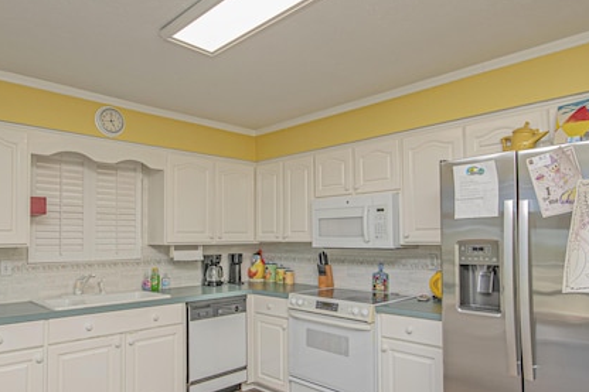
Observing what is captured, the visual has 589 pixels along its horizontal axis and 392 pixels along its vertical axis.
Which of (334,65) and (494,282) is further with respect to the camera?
(334,65)

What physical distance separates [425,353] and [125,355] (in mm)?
1980

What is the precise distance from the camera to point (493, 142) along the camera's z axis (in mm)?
2786

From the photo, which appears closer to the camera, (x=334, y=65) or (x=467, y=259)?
(x=467, y=259)

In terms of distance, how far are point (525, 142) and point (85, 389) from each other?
303 cm

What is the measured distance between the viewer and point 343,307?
2.95m

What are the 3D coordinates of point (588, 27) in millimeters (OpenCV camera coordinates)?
(1542, -880, 2439)

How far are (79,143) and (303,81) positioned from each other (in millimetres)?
1707

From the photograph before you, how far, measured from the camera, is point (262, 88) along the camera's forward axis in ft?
10.6

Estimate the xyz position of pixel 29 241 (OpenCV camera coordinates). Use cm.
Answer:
(-182, 31, 277)

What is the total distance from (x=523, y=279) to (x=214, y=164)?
9.07ft

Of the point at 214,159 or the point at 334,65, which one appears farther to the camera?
the point at 214,159

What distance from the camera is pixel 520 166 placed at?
2130 millimetres

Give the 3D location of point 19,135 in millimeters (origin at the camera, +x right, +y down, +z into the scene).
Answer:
(-1845, -404, 2753)

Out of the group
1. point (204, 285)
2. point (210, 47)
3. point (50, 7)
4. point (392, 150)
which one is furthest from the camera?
point (204, 285)

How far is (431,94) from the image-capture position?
3.12m

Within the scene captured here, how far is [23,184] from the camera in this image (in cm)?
272

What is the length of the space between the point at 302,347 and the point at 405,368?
849mm

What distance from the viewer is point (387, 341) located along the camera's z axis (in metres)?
2.76

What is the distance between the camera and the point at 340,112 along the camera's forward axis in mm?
3696

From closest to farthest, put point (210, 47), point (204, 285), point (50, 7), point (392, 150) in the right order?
1. point (50, 7)
2. point (210, 47)
3. point (392, 150)
4. point (204, 285)

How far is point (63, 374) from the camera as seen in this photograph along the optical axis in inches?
98.0

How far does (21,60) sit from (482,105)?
2.89m
